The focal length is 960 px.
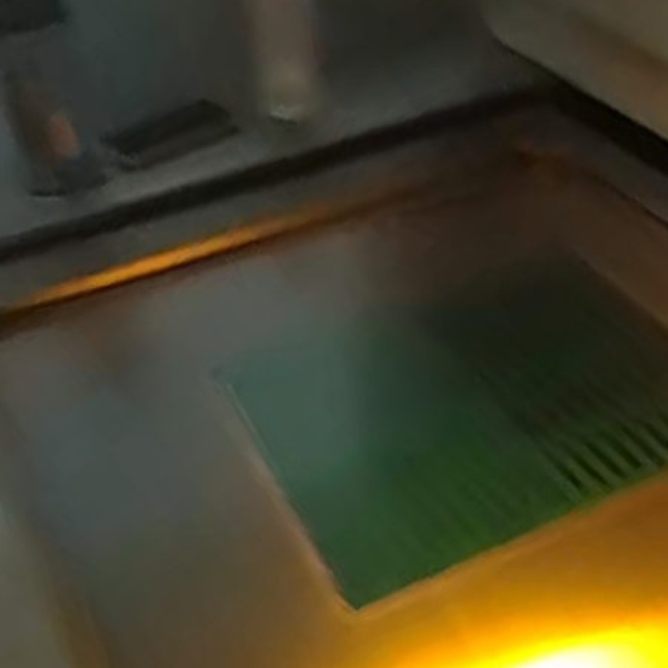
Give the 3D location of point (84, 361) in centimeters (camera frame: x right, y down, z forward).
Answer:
(-27.5, 3.0, 105.8)

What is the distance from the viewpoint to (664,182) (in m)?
1.161

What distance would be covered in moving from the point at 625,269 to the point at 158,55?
90.5 centimetres

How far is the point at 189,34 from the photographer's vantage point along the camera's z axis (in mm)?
1674

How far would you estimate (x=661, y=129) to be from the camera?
3.585ft

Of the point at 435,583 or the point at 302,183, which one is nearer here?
the point at 435,583

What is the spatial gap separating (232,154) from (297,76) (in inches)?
6.05

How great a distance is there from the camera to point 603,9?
3.433 feet

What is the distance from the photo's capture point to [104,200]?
3.646ft

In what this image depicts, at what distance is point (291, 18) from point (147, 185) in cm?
27.9

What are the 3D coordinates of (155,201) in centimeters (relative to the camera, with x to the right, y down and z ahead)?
(-20.8, -15.3, 113.1)

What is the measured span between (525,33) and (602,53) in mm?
87

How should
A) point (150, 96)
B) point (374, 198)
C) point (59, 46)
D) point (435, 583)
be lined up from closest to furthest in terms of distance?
1. point (435, 583)
2. point (374, 198)
3. point (59, 46)
4. point (150, 96)

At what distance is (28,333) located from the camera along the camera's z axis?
102.2 cm

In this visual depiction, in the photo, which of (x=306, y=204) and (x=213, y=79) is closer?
(x=306, y=204)

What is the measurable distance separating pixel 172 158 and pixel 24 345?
30.2 centimetres

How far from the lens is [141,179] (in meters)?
1.136

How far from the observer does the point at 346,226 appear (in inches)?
45.10

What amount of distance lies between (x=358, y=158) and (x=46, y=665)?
0.765 m

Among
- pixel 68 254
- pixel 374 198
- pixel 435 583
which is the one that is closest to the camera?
pixel 435 583

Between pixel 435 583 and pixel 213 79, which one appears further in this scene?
pixel 213 79

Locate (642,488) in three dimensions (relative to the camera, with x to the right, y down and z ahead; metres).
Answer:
(0.257, 0.129, 0.804)

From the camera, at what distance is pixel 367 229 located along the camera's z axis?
1.144 m
